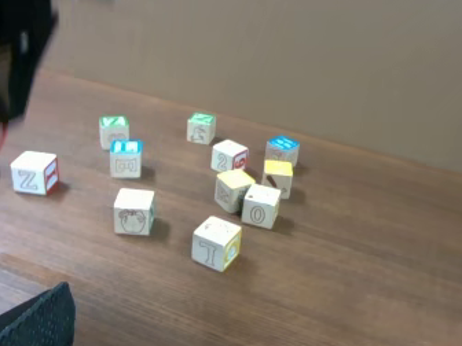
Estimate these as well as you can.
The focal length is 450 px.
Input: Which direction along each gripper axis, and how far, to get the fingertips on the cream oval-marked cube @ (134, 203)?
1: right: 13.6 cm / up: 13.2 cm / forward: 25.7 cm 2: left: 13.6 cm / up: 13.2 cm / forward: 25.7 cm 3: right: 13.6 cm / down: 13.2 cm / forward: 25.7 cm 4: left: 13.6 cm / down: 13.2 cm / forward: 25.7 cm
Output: 4: left: 13.6 cm / down: 13.2 cm / forward: 25.7 cm
